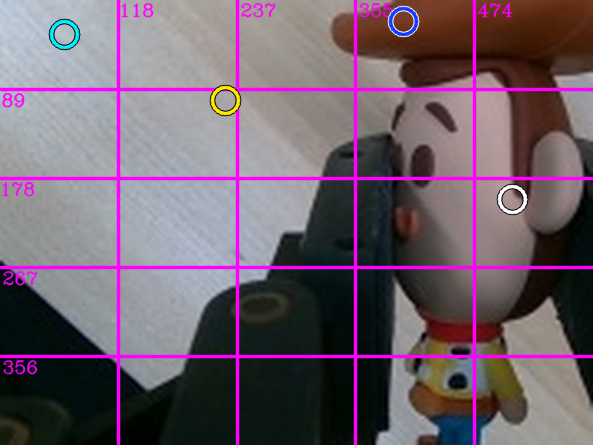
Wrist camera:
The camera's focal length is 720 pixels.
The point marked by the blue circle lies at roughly 9 centimeters from the camera.
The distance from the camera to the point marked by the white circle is 9 centimeters.
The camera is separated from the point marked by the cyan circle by 23 centimeters.
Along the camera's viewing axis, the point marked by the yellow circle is 23 centimeters out.
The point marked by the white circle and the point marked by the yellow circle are 16 centimeters apart.
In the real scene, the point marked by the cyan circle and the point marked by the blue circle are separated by 17 centimeters, point to point.
